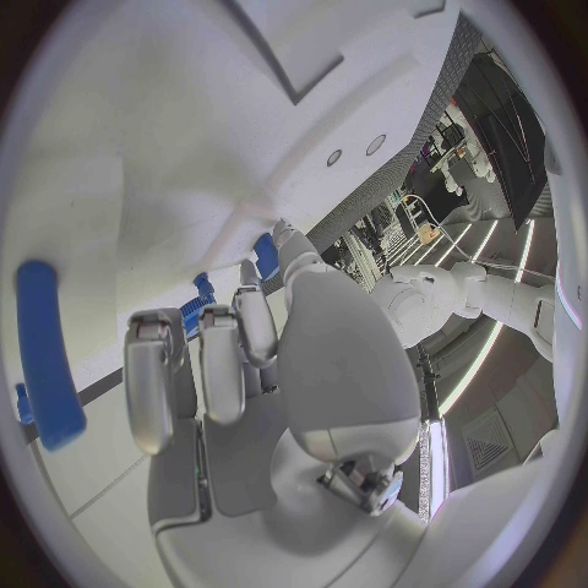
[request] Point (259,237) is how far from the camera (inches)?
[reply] 5.5 inches.
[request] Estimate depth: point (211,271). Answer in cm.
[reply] 13.4 centimetres.
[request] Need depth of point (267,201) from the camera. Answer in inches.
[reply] 4.0 inches.
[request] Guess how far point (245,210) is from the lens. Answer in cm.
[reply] 9.5 centimetres.
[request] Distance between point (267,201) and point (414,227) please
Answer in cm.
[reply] 430.4 centimetres.
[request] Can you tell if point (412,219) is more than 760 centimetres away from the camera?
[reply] No.
